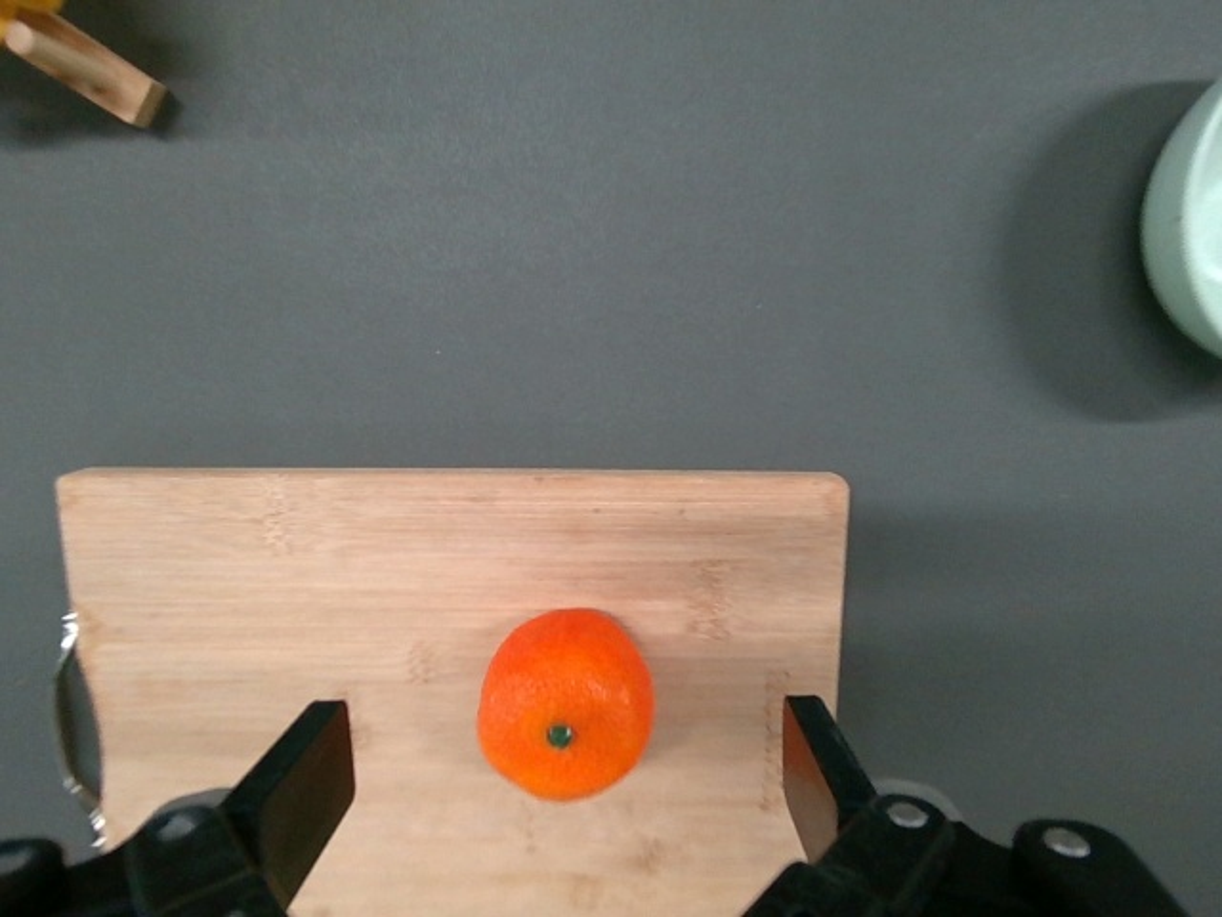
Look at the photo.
I need the actual distance from the wooden cutting board at (239, 597) to the orange at (566, 698), not the on-screen one. In mm, please.

154

Is the orange farther from the camera than the wooden cutting board, or is it the other way around?

wooden cutting board

How much is the width of the orange? In mm, please.

66

